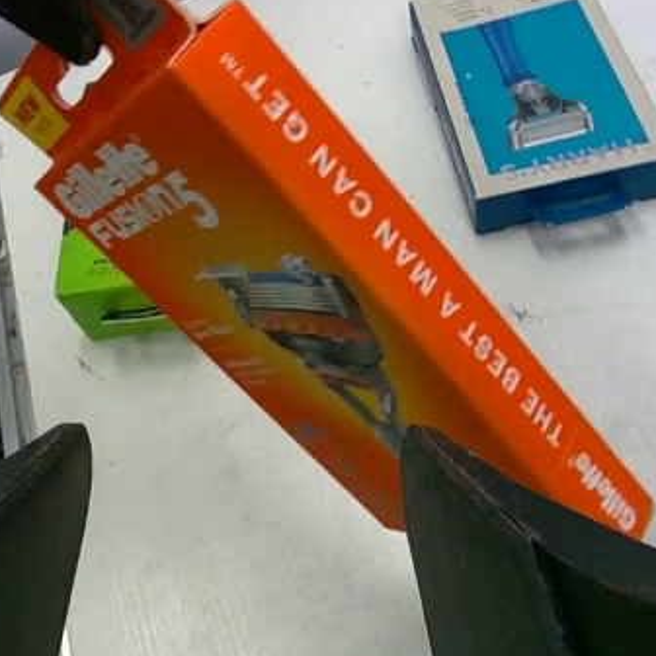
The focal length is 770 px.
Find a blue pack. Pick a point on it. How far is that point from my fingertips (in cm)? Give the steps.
Where the fingertips would meet: pixel (231, 428), depth ~ 14.9 cm
Blue pack: pixel (551, 123), depth ~ 44.9 cm
Ahead = object depth - fingertip depth = 44.9 - 14.9 = 30.0 cm
Right of the fingertips ~ 18.2 cm
Down from the fingertips ~ -14.0 cm
Straight-line distance = sqrt(ahead**2 + right**2 + down**2) = sqrt(30.0**2 + 18.2**2 + (-14.0)**2) = 37.8 cm
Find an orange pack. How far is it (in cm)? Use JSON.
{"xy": [204, 166], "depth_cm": 17.0}
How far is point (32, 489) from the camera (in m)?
0.11
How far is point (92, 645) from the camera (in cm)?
38.9
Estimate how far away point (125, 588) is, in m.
0.40
